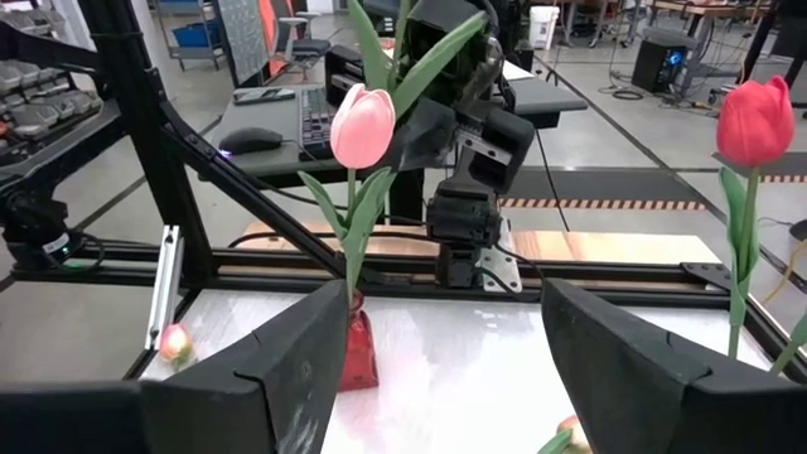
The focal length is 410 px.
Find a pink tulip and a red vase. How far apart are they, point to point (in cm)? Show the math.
Pink tulip: at (362, 126), depth ≈ 20.8 cm
Red vase: at (359, 373), depth ≈ 42.9 cm
Gap in the image plane ≈ 20.7 cm
Depth gap = 42.9 − 20.8 = 22.1 cm
Distance = √(gap in the image plane² + depth gap²) = √(20.7² + 22.1²) = 30.3 cm
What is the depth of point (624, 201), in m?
2.39
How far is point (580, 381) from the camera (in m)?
0.09
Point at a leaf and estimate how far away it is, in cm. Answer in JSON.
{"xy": [426, 68], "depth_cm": 26.0}
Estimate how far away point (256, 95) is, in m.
1.11
